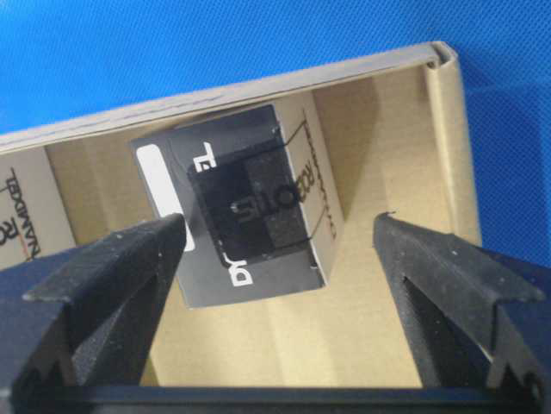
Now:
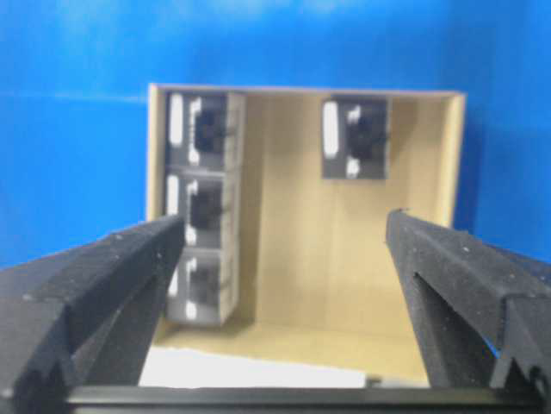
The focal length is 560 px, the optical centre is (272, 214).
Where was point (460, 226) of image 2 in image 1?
hidden
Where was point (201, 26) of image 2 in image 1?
out of view
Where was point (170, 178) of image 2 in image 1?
out of view
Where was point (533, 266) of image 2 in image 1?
on the gripper
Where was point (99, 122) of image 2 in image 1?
out of view
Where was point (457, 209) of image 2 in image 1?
hidden
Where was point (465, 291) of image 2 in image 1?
on the gripper
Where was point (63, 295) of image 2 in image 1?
on the gripper
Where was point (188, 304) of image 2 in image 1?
out of view
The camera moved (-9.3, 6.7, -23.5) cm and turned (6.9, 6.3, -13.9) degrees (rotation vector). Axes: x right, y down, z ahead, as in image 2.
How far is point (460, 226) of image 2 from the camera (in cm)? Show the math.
In image 1: hidden, so can't triangulate
Depth ~ 44.8 cm
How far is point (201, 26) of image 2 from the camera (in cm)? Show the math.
In image 1: out of view, so can't triangulate
Depth ~ 45.8 cm
